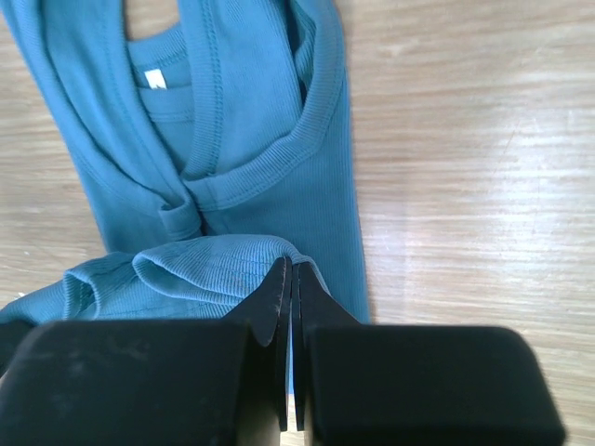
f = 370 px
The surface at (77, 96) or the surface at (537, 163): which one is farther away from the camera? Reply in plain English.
Comparing the surface at (537, 163) and the surface at (77, 96), the more distant object is the surface at (77, 96).

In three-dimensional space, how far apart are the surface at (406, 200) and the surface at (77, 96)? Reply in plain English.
Measured point to point, the surface at (406, 200) and the surface at (77, 96) are 8.4in apart.

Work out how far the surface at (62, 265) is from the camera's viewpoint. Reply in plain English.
Relative to the camera, the surface at (62, 265) sits at a depth of 11.8in.

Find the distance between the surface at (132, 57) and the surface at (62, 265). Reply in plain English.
The Euclidean distance from the surface at (132, 57) to the surface at (62, 265) measures 7.4in.

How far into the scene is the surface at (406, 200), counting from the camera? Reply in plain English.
Seen from the camera, the surface at (406, 200) lies at a depth of 7.9in.

